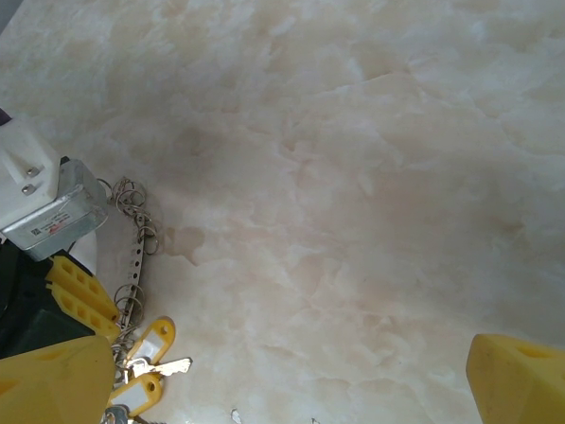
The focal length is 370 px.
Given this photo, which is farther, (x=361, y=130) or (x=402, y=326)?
(x=361, y=130)

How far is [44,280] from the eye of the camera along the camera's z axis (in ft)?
0.690

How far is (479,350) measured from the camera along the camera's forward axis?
0.088m

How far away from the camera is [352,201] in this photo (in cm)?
24.3

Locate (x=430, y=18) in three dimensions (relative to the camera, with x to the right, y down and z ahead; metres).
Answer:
(0.107, -0.141, 0.267)

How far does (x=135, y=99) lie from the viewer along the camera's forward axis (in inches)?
14.75

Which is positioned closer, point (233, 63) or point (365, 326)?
point (365, 326)

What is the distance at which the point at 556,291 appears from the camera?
0.597ft

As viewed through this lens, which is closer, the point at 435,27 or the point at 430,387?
the point at 430,387

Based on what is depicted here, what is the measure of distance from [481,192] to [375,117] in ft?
0.284

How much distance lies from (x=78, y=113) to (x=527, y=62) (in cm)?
41.8

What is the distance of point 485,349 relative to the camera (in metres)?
0.085

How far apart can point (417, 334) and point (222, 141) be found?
205 mm

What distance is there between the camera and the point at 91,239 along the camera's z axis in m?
0.330

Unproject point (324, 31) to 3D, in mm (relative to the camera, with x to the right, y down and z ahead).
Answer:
(34, -148, 304)

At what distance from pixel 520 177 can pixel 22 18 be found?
0.685 metres

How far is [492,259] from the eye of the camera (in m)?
0.198

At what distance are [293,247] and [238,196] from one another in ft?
0.209

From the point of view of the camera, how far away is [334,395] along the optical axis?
0.207m

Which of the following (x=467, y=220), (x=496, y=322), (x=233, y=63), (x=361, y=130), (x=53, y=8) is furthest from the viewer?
(x=53, y=8)

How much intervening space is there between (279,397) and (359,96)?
0.682ft

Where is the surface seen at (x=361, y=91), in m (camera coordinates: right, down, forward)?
(0.057, -0.088, 0.269)

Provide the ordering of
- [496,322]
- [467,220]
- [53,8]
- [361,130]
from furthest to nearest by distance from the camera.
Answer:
[53,8]
[361,130]
[467,220]
[496,322]
